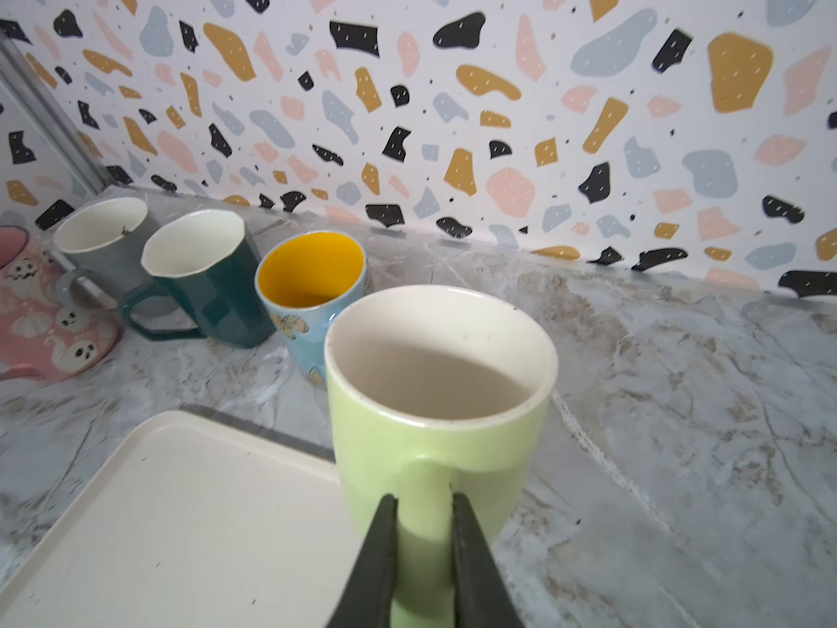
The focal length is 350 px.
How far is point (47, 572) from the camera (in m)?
0.250
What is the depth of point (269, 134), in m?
0.468
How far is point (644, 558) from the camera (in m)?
0.240
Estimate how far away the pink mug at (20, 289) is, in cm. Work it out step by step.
Real span ≈ 12.7 cm
Edge pixels: (17, 227), (25, 376)
Apparent span = √((25 − 17)² + (376 − 227)²) = 149 px
Depth = focal length × real span ÷ apparent span = 350 × 12.7 ÷ 149 = 29.8 cm
